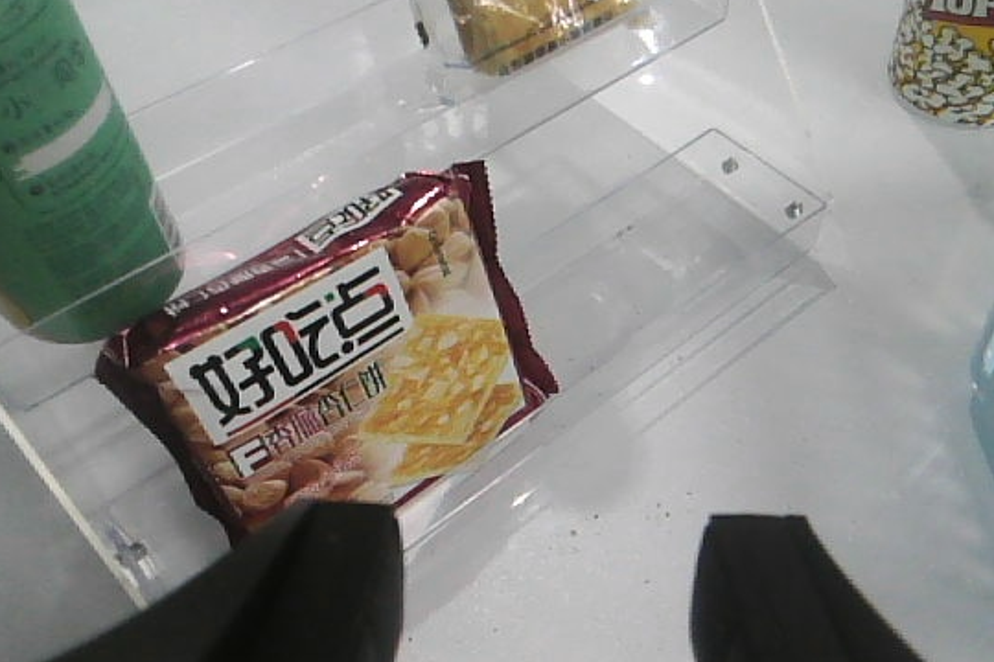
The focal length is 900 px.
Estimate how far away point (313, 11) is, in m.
0.611
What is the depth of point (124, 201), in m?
0.289
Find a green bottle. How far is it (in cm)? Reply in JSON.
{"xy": [69, 228], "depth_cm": 27.7}
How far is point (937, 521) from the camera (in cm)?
38.2
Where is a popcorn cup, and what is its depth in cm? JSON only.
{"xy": [972, 15], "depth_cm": 47.4}
